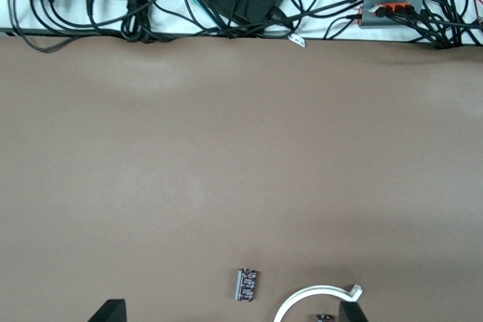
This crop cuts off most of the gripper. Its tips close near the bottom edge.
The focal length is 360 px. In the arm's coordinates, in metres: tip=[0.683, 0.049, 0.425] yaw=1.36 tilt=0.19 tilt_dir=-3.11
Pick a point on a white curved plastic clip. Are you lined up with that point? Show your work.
White curved plastic clip: pixel (321, 289)
Going straight down, the gripper lands at: (261, 246)
Gap right in the picture ~ 0.093 m
Gap up in the picture ~ -0.066 m
Picture right, in the arm's axes = (cos(yaw), sin(yaw)) = (cos(1.36), sin(1.36)) = (0.209, 0.978)
Picture up, in the arm's axes = (-sin(yaw), cos(yaw)) = (-0.978, 0.209)
Move = gap right * picture right + gap up * picture up = 0.093 * (0.209, 0.978) + (-0.066) * (-0.978, 0.209) = (0.084, 0.077) m
Goal = tip + move = (0.683, 0.049) + (0.084, 0.077) = (0.767, 0.126) m
Length of the move = sqrt(0.084**2 + 0.077**2) = 0.114 m
Lined up (within 0.02 m)? 0.114 >= 0.02, so no
